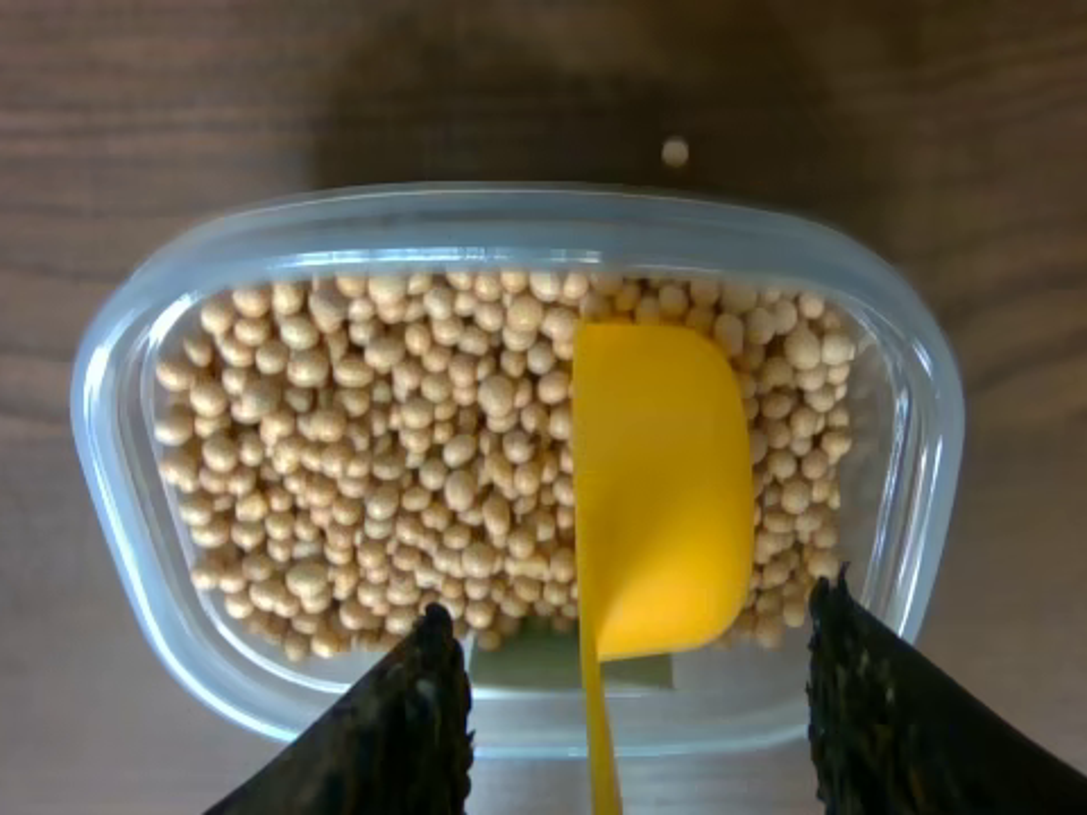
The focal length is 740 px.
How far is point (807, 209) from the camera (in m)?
0.183
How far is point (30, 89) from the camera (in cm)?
17.2
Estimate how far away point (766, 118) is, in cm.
17.5
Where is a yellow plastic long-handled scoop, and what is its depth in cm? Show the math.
Pixel: (660, 429)
Edges: (578, 569), (748, 569)
Apparent size = 748 − 578 = 170 px
True size ≈ 3.2 cm
Distance from the camera = focal length × true size / apparent size = 740 × 3.2 / 170 = 13.9 cm
